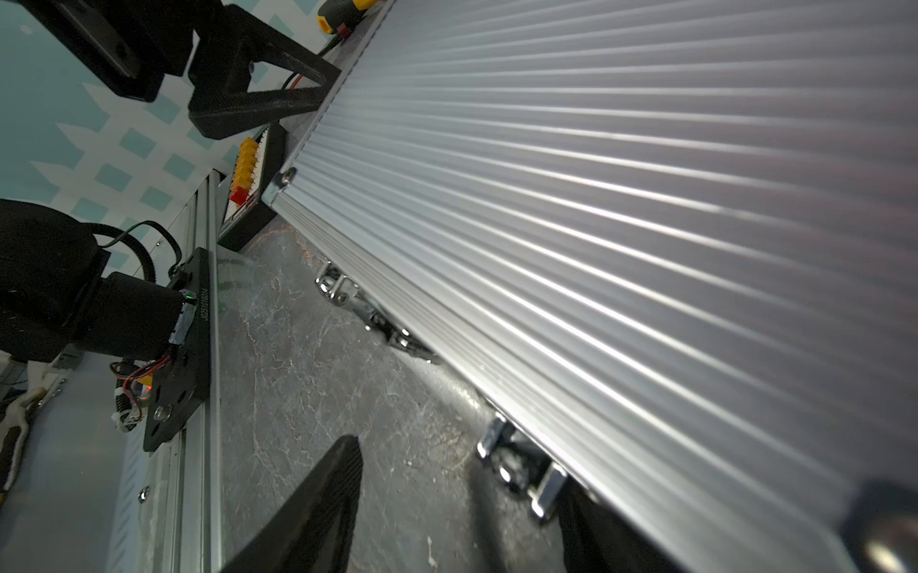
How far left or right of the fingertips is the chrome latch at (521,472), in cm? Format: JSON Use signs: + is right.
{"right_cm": 2.2}
